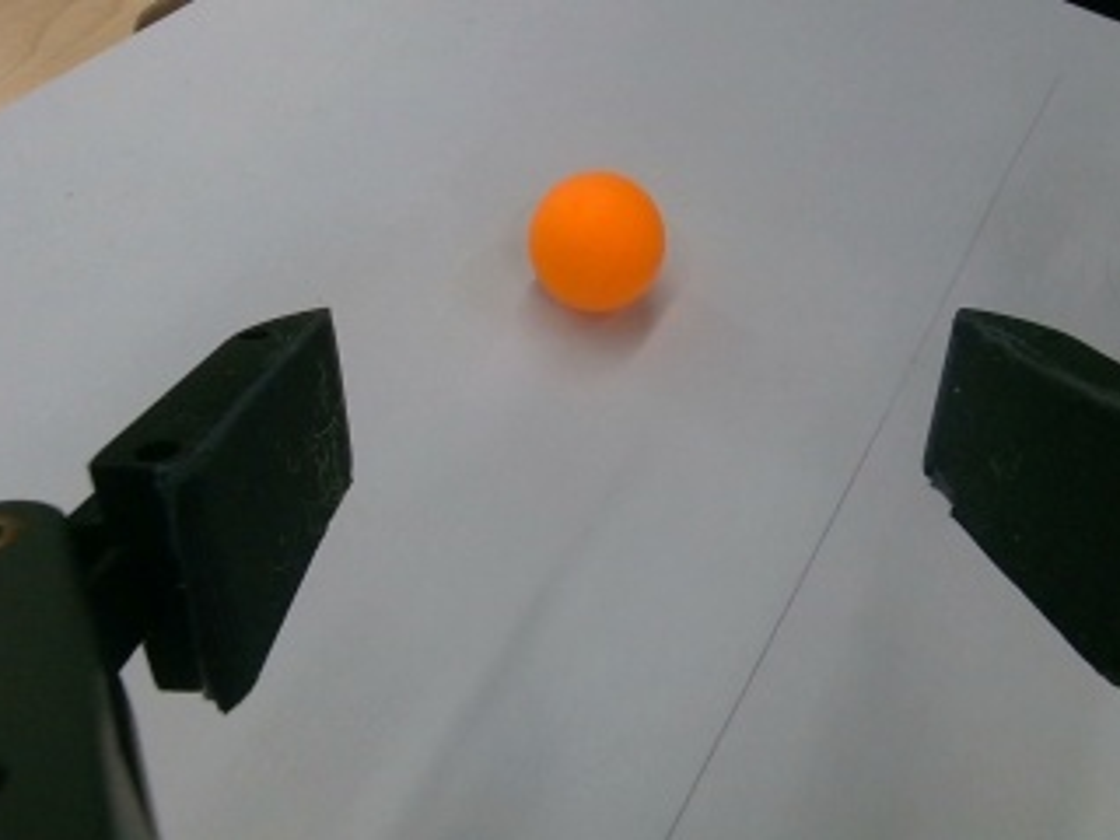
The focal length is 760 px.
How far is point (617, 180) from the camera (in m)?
0.214
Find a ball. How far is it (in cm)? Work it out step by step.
Location: (596, 243)
Endpoints: (598, 173), (598, 316)
Apparent size = 316 - 173 = 143 px
Real size ≈ 4.0 cm
Distance from the camera = focal length × real size / apparent size = 760 × 4.0 / 143 = 21.3 cm
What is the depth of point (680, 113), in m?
0.290
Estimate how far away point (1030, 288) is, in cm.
26.2
